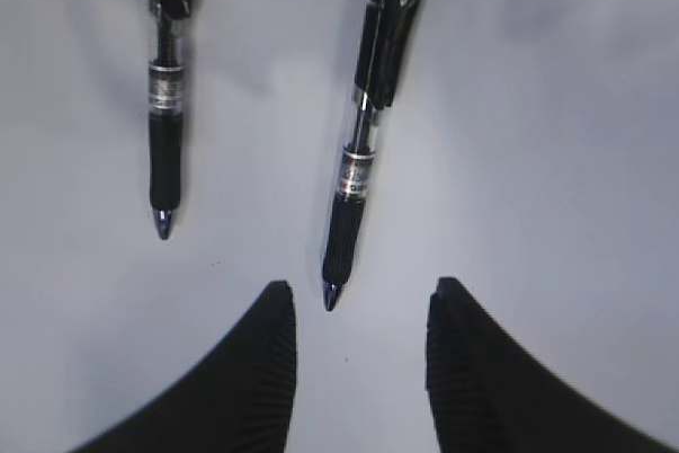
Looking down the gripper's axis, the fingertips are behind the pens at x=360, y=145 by 3.0 in.
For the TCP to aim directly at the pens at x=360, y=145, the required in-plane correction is 0.1 in to the right and 0.2 in up.
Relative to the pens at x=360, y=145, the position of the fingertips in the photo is lower.
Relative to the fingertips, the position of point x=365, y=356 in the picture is lower.
